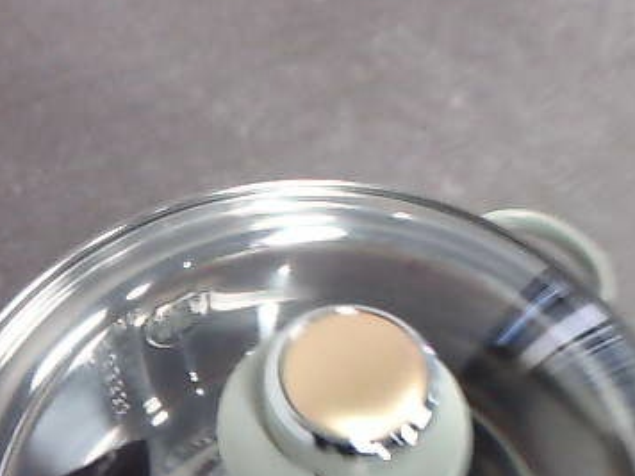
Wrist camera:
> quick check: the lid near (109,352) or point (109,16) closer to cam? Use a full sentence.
Out of the lid near (109,352) and point (109,16), closest to the camera is the lid near (109,352).
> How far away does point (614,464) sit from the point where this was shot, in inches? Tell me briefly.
From the lens, point (614,464) is about 10.9 inches away.
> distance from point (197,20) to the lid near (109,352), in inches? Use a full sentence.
The estimated distance from the lid near (109,352) to point (197,20) is 15.2 inches.
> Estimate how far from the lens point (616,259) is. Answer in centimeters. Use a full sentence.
From where the picture was taken, point (616,259) is about 49.3 centimeters away.
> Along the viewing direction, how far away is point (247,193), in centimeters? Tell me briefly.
Along the camera's viewing axis, point (247,193) is 32.6 centimeters out.
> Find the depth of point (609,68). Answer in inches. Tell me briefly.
The range from the camera to point (609,68) is 24.3 inches.
